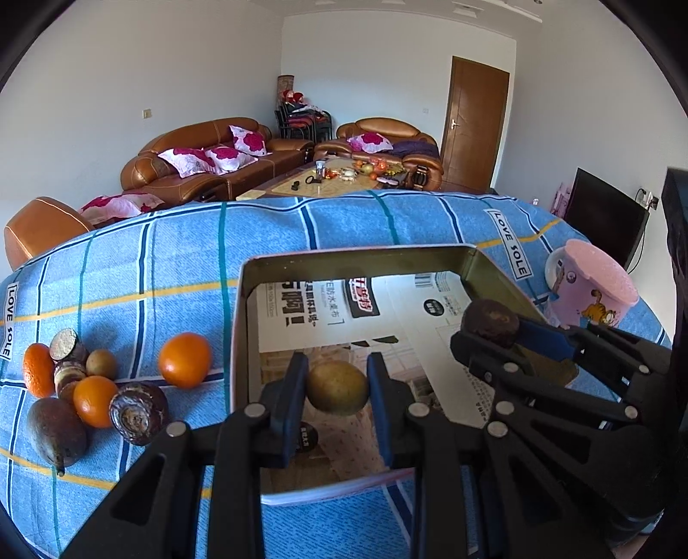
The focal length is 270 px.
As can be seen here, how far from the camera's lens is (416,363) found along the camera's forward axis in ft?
0.568

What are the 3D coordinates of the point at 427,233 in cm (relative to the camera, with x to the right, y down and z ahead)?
(9.2, -6.1, 24.9)

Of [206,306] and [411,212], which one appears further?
[411,212]

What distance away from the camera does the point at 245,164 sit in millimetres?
2098

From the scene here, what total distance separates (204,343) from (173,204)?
1.695m

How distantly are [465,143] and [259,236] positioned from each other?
420.6 cm

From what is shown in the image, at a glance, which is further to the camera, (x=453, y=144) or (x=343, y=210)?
(x=453, y=144)

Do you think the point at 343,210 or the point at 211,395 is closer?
the point at 211,395

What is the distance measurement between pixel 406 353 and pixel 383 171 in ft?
5.863

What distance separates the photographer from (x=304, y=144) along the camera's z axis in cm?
285.4

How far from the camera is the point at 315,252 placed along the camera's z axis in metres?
0.185

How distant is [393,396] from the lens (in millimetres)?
86

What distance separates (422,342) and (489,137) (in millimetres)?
4324

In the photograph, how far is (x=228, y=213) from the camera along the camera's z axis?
0.716 feet

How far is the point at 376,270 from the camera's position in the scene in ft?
0.696

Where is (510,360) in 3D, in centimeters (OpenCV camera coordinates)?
(7.9, 3.0, 9.8)

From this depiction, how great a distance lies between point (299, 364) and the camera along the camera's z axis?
0.339 ft

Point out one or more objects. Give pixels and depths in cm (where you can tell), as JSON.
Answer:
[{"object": "small yellow-green round fruit", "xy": [338, 387], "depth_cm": 10.1}, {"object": "metal tray", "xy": [357, 254], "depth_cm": 19.5}, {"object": "avocado", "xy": [56, 432]}, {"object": "blue checked cloth", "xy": [172, 258], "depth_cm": 19.6}]
